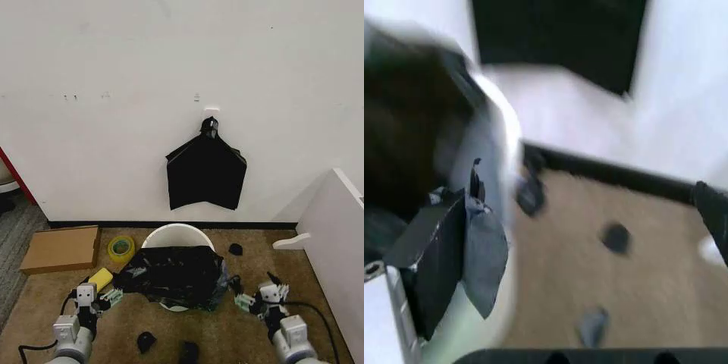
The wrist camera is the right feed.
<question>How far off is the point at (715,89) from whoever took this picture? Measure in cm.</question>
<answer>Roughly 42.9 centimetres.</answer>
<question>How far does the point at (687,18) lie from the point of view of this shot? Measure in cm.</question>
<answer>Roughly 38.9 centimetres.</answer>
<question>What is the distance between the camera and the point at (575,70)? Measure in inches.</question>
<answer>Roughly 17.9 inches.</answer>
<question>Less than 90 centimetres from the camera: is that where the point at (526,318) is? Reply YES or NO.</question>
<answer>YES.</answer>
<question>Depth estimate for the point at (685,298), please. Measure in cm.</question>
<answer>Roughly 46.0 centimetres.</answer>
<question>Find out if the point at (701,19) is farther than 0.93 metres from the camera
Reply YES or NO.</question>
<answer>NO.</answer>
